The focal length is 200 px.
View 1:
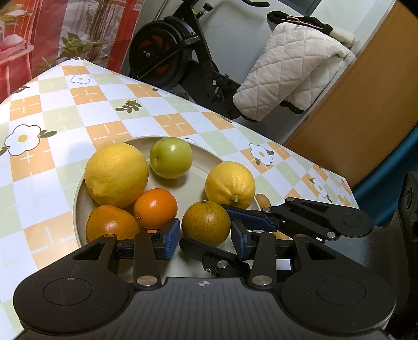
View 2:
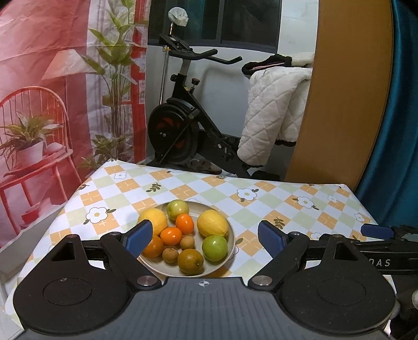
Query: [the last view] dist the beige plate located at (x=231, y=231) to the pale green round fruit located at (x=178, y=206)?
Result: approximately 11.9 centimeters
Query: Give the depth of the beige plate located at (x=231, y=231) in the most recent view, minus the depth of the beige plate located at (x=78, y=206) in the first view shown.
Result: 23.8 centimeters
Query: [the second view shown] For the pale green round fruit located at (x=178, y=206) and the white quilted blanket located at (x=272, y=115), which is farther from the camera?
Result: the white quilted blanket
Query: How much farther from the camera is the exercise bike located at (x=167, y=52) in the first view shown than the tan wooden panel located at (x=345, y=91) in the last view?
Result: 40.7 centimeters
